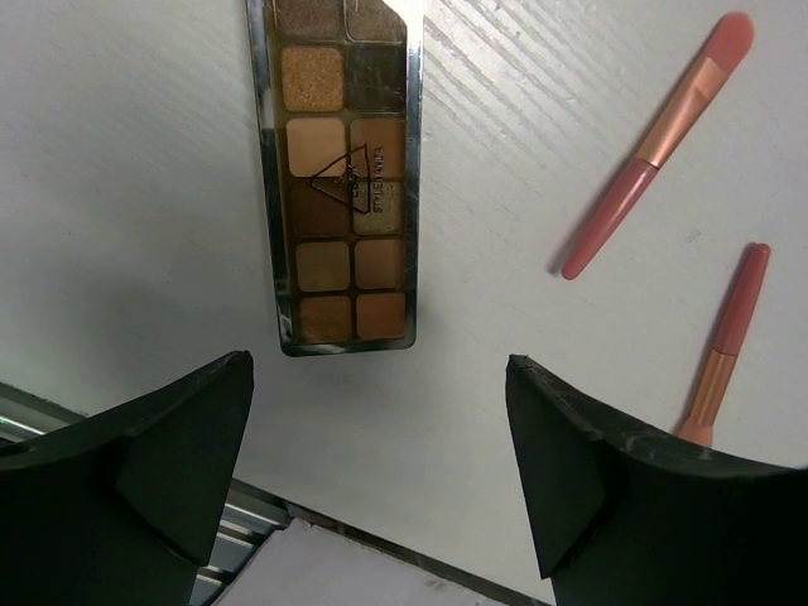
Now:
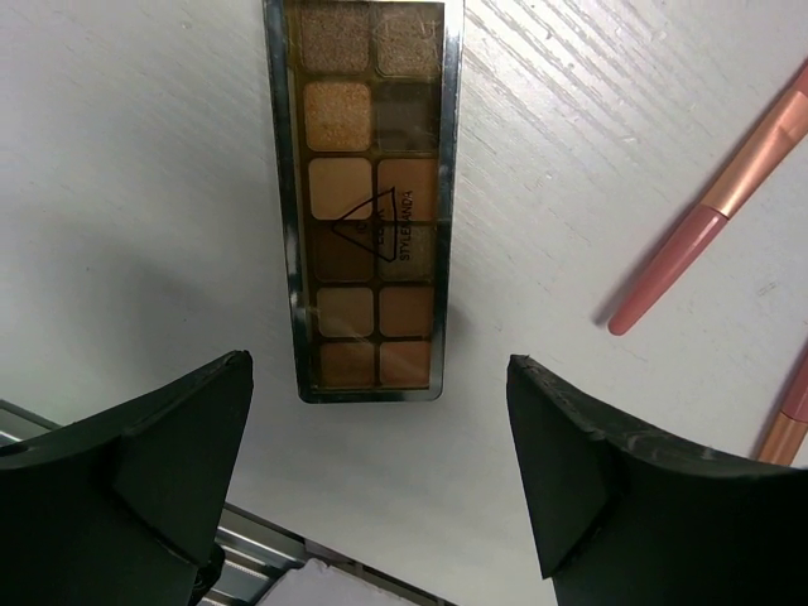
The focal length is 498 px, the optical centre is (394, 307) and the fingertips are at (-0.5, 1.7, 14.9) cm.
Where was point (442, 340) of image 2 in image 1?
[414, 291]
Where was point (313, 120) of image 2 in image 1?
[290, 82]
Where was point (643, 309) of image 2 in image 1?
[590, 256]
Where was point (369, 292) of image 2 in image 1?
[345, 246]
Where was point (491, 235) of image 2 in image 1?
[454, 191]
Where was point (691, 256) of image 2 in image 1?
[628, 205]
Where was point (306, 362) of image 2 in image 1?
[287, 317]
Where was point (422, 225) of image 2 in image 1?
[392, 181]
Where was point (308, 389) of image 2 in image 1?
[290, 343]
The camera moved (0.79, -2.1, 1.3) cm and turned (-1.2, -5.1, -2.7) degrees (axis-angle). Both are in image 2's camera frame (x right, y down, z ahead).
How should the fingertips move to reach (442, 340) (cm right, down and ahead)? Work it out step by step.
In image 1: (414, 291)
Lens distortion: small
Corrected for the turn = (414, 291) rotated by (1.2, 5.1, 2.7) degrees = (460, 282)
Disparity in y = 282 − 340 = -58 px
Pixels from centre = 282 − 307 = -25 px
Depth = (focal length × move down − pixels from centre × move ahead) / disparity = (498 × (-2.1) − (-25) × 1.3) / (-58) = (-1045.8 − (-32.5)) / (-58) = -1013.3 / (-58) = 17.5 cm
Right of the camera = (x − centre x) × depth / focal length = (442 − 394) × 17.5 / 498 = 1.7 cm
Down from the camera = (y − centre y) × depth / focal length = (340 − 307) × 17.5 / 498 = 1.2 cm
From the fingertips = (right, down, depth) − fingertips = (1.7, 1.2, 17.5) − (-0.5, 1.7, 14.9) = (2.2, -0.5, 2.6) cm
Between the fingers? no
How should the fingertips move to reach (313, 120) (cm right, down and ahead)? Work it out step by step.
In image 1: (290, 82)
Lens distortion: small
Corrected for the turn = (290, 82) rotated by (1.2, 5.1, 2.7) degrees = (346, 69)
Disparity in y = 69 − 120 = -51 px
Pixels from centre = 69 − 307 = -238 px
Depth = (focal length × move down − pixels from centre × move ahead) / disparity = (498 × (-2.1) − (-238) × 1.3) / (-51) = (-1045.8 − (-309.4)) / (-51) = -736.4 / (-51) = 14.4 cm
Right of the camera = (x − centre x) × depth / focal length = (313 − 394) × 14.4 / 498 = -2.3 cm
Down from the camera = (y − centre y) × depth / focal length = (120 − 307) × 14.4 / 498 = -5.4 cm
From the fingertips = (right, down, depth) − fingertips = (-2.3, -5.4, 14.4) − (-0.5, 1.7, 14.9) = (-1.8, -7.1, -0.5) cm
Between the fingers? no
